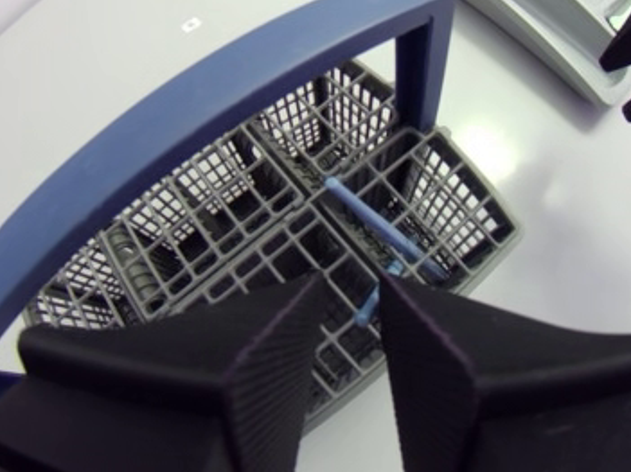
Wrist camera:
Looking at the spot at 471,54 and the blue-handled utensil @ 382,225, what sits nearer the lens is the blue-handled utensil @ 382,225.
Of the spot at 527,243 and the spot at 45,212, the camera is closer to the spot at 45,212.
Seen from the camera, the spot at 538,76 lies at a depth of twelve inches.
